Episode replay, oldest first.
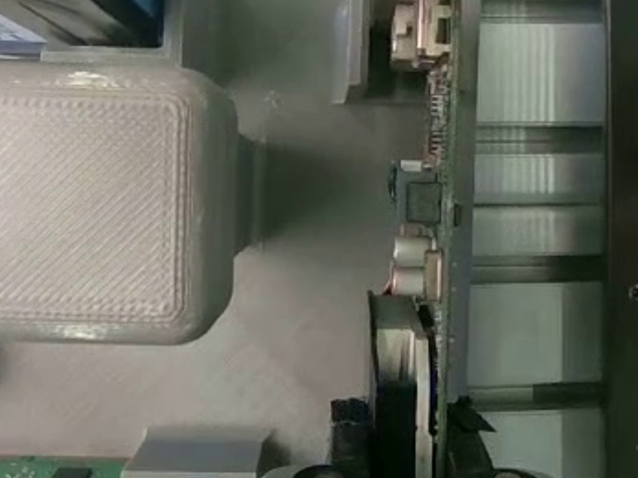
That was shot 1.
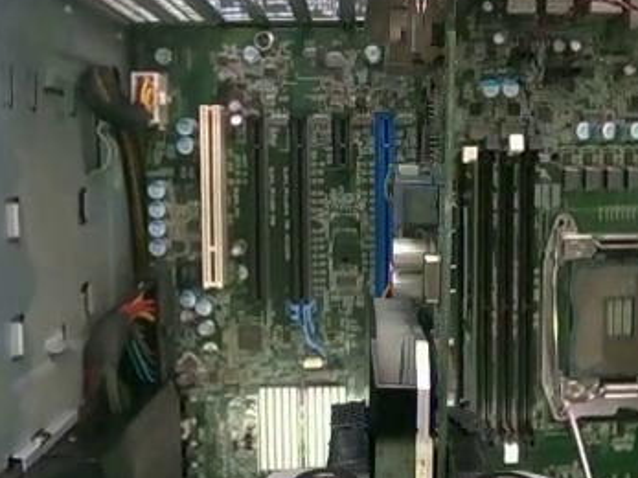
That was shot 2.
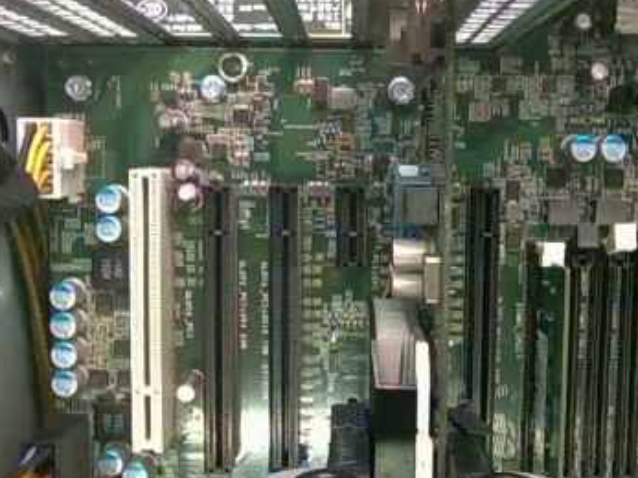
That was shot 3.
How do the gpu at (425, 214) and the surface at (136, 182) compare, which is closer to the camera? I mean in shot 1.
surface at (136, 182)
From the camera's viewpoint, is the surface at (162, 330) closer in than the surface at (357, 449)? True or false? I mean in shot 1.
true
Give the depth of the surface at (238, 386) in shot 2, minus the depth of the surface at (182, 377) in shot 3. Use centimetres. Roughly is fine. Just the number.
13
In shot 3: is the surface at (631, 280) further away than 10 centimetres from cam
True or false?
true
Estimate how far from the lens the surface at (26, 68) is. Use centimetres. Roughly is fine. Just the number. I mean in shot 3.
23
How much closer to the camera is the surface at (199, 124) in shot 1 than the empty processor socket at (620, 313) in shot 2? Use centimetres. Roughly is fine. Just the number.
27
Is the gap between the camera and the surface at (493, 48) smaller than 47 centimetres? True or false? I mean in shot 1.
true
